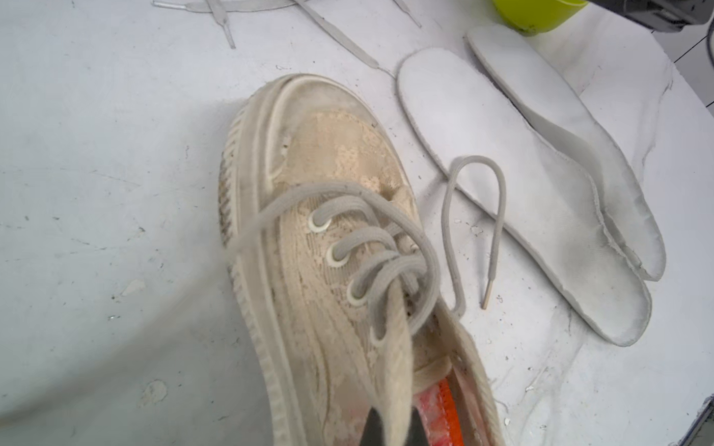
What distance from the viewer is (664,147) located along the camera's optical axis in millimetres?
358

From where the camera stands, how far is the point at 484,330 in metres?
0.210

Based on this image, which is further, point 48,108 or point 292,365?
point 48,108

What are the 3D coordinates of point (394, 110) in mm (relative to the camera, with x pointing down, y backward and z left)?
(-79, -258, -30)

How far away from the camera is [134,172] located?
0.616 ft

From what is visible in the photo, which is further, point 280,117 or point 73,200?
point 73,200

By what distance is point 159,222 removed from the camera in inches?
7.17

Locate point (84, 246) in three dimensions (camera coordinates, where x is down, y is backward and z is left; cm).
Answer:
(1.0, -16.9, 12.5)

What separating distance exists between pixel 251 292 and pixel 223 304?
63 millimetres

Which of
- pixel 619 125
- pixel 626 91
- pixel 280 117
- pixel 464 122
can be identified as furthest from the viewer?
pixel 626 91

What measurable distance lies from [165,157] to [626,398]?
12.79 inches

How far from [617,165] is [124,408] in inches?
13.83

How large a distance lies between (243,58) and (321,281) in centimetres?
17.9

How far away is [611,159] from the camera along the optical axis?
26.5 cm

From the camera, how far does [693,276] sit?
290mm

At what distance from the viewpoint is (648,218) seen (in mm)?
267

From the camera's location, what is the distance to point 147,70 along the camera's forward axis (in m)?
0.212
